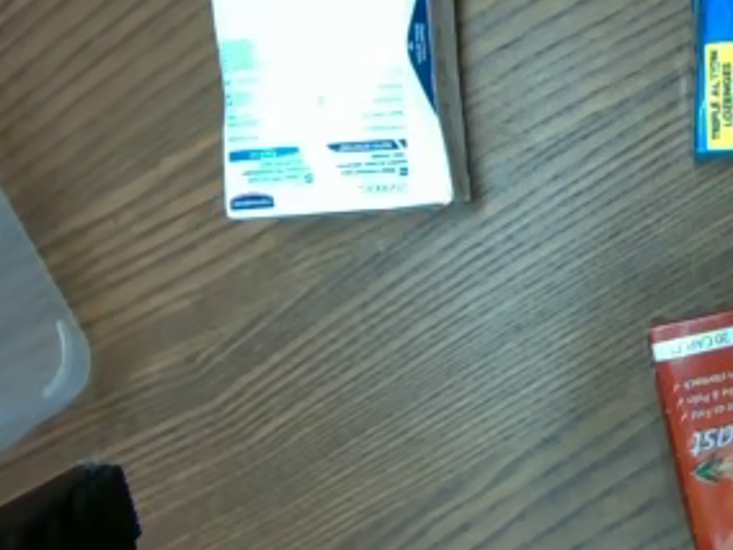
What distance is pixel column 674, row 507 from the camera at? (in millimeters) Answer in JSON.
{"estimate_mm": 295}
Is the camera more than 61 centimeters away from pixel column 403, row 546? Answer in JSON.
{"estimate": false}
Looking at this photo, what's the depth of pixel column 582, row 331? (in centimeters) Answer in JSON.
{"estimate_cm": 30.3}
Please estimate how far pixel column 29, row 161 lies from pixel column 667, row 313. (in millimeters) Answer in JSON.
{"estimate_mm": 265}
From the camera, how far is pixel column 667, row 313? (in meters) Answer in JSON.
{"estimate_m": 0.293}
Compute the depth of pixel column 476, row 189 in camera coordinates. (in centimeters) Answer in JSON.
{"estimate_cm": 31.3}
